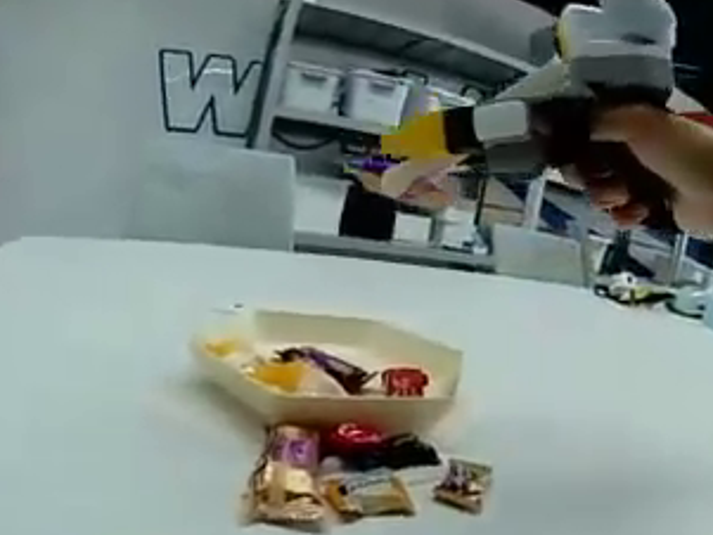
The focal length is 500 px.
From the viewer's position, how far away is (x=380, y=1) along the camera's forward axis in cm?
282.8

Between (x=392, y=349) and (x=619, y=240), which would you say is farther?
(x=619, y=240)

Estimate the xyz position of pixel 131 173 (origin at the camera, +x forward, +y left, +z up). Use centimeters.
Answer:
(251.3, 123.7, 53.7)

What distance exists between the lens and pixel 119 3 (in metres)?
2.28

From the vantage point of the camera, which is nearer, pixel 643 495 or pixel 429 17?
pixel 643 495

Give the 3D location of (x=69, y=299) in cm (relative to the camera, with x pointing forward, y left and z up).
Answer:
(53.5, 35.0, -2.4)

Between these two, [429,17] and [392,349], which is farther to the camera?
[429,17]

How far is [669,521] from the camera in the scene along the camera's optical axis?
0.22 m

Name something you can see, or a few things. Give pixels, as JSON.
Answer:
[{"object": "shallow beige container", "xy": [332, 368]}]

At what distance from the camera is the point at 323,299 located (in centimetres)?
72.7

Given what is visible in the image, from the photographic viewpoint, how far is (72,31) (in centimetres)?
215.5

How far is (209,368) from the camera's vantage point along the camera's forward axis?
0.34 meters

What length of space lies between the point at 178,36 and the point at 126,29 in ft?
1.02

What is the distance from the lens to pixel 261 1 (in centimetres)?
262.3

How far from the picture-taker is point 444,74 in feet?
9.89

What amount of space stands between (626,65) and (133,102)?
107.37 inches

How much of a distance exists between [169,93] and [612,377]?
2.66 metres

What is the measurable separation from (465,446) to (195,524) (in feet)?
0.61
